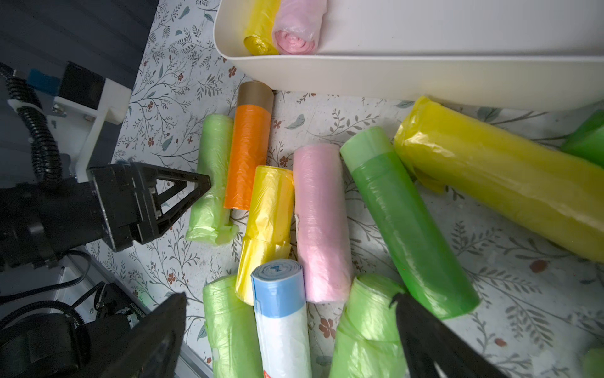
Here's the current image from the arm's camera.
**Question:** Scanning the image like a line of English text, which would you come to first, the green roll at (435,278) or the yellow roll at (539,185)?
**Answer:** the green roll

**Question:** If the photo were a map with north at the top, would the pink roll at (321,221) be north of the green roll at (435,278)?
**Answer:** yes

**Question:** For someone behind the camera facing the same way, is the yellow roll at (539,185) on their right-hand side?
**Answer:** yes

**Question:** Picture this frame reflected across its horizontal center line. On which side of the green roll at (435,278), right or left, does the pink roll at (321,221) land?
**Answer:** left

